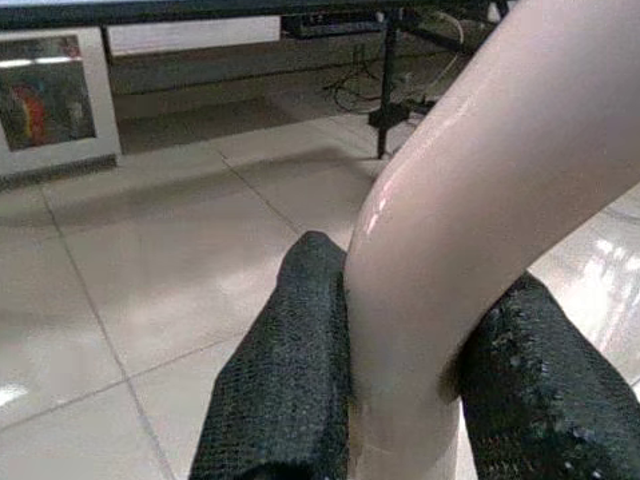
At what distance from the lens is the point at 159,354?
40.44 inches

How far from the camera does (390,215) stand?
6.9 cm

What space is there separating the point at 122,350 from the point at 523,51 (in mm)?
1072

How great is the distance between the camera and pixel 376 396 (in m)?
0.083

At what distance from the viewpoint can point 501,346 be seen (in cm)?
6.7

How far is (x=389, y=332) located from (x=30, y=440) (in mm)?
986

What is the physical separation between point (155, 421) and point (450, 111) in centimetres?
95.2

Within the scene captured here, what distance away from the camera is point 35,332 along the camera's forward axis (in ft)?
3.493

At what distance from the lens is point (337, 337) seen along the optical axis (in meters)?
0.066

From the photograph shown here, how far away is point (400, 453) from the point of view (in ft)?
0.304

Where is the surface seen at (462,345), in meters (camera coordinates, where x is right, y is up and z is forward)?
(0.020, -0.015, 0.075)

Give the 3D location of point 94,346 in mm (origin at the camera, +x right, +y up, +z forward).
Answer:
(-419, -199, 1039)

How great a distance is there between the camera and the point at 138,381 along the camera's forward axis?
97.8 cm

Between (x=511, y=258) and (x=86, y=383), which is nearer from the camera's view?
(x=511, y=258)

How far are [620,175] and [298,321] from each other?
41mm

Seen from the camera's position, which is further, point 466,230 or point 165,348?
point 165,348

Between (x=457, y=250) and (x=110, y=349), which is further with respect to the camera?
(x=110, y=349)

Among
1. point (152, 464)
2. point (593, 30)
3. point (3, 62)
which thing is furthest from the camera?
point (3, 62)

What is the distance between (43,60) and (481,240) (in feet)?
5.070

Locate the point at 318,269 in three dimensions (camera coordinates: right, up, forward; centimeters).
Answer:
(0.0, -0.4, 7.8)

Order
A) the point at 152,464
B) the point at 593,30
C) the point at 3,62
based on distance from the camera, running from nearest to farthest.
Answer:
the point at 593,30 < the point at 152,464 < the point at 3,62

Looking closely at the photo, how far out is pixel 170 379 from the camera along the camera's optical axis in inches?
38.72
